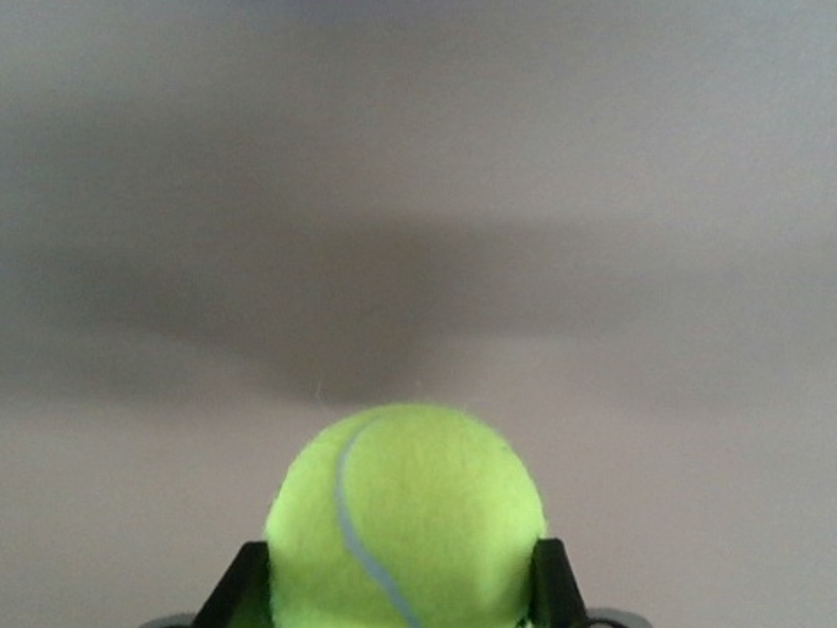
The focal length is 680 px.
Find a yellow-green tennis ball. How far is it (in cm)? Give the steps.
Pixel: (405, 521)
Opposite edges: (265, 533), (528, 581)
Size in the image = sqrt((528 - 265)**2 + (581 - 533)**2) = 267 px
Real size ~ 5.6 cm
Distance = focal length * real size / size in the image = 680 * 5.6 / 267 = 14.3 cm
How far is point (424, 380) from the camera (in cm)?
27.0
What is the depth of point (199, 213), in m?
0.231
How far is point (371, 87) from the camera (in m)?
0.204
